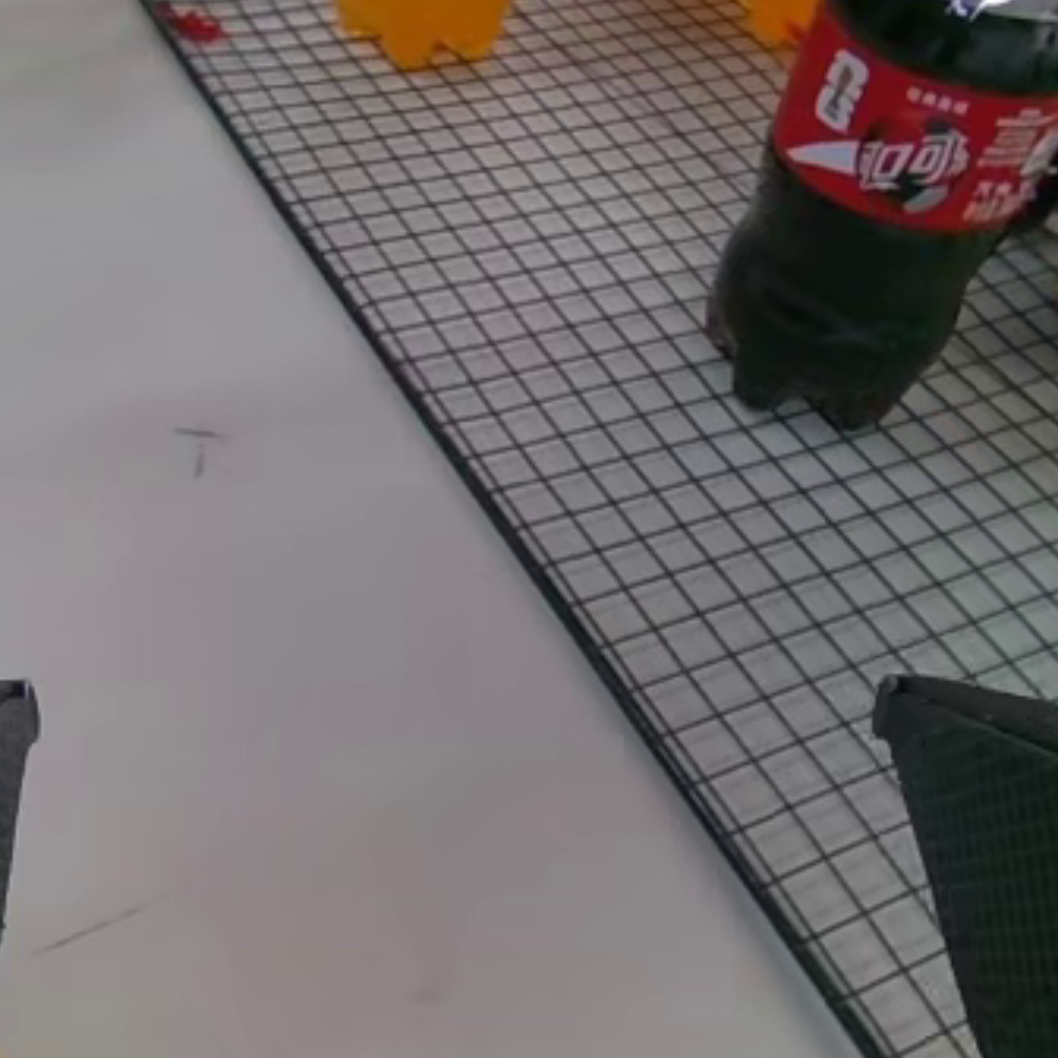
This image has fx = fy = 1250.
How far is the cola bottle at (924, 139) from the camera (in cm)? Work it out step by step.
Physical size ≈ 5.8 cm
Edges: (786, 86), (1036, 182)
Size in the image = √((1036 - 786)² + (182 - 86)²) = 268 px
Distance = focal length × physical size / size in the image = 1250 × 5.8 / 268 = 27.1 cm
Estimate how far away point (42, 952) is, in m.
0.22
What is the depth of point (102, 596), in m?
0.27
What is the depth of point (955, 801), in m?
0.09
